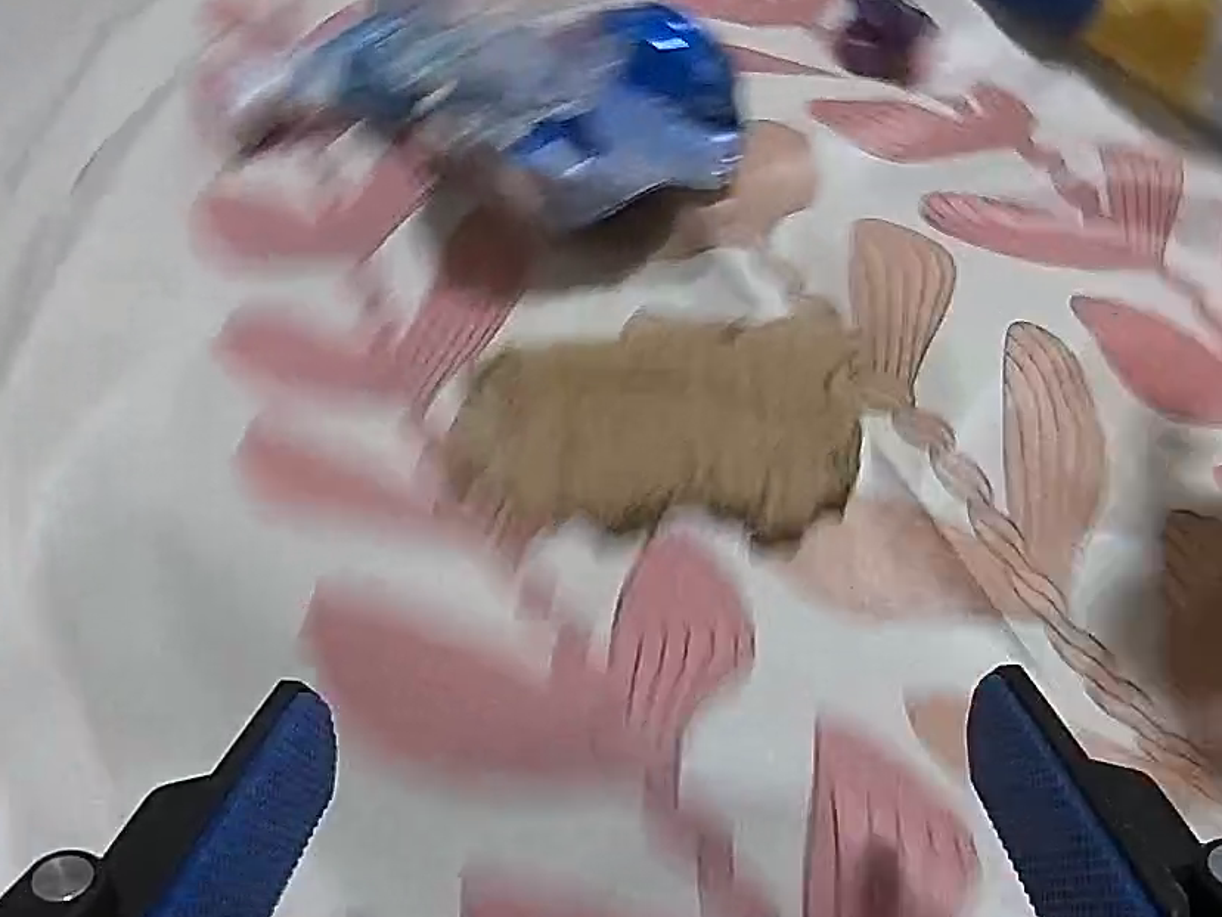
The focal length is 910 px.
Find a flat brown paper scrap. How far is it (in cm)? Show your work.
Pixel: (663, 434)
Endpoints: (441, 454), (861, 413)
Span in pixels = sqrt((861 - 441)**2 + (454 - 413)**2) = 422 px
True span ~ 11.3 cm
Depth = focal length * true span / span in pixels = 910 * 11.3 / 422 = 24.4 cm
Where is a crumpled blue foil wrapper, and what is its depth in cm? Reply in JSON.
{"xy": [589, 117], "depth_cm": 26.4}
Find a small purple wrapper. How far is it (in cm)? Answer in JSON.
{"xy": [884, 28], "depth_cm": 35.4}
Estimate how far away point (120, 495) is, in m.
0.22
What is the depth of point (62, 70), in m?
0.39
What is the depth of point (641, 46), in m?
0.28
